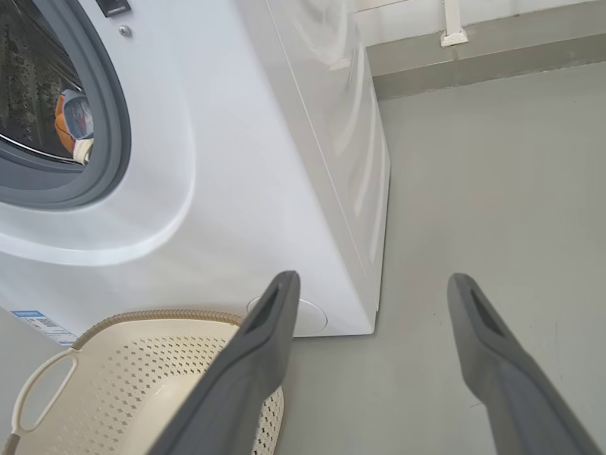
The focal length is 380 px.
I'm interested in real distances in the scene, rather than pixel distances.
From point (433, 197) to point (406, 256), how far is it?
15.3 centimetres

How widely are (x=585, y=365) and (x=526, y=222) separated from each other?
0.805 feet

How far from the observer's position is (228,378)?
0.075 m

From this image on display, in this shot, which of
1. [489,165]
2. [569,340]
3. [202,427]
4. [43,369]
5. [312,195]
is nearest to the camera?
[202,427]

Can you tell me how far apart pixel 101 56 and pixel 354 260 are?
0.312 metres

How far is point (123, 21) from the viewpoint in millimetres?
298

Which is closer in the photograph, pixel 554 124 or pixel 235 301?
pixel 235 301

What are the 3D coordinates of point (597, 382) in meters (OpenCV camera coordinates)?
(0.326, 0.174, 0.376)

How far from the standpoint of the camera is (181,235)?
439mm

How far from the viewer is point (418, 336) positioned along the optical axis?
0.505 meters

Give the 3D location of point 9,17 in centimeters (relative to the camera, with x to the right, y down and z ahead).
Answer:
(-44.2, -31.8, 62.1)

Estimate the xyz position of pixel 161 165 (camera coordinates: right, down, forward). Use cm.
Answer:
(-13.4, -6.0, 39.2)

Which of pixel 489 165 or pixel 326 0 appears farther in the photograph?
pixel 489 165

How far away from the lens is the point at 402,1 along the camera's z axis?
0.980 meters

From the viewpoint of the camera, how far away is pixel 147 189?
1.390 ft

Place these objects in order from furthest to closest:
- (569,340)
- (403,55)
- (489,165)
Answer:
1. (403,55)
2. (489,165)
3. (569,340)

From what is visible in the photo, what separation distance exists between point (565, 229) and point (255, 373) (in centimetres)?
61.4

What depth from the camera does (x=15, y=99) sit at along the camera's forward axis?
62.0 cm

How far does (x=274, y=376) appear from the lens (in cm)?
8.7

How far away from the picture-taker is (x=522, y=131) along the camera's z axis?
74.1cm

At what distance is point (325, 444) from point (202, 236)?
283mm

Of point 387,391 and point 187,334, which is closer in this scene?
point 387,391

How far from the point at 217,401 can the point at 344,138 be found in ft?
1.335
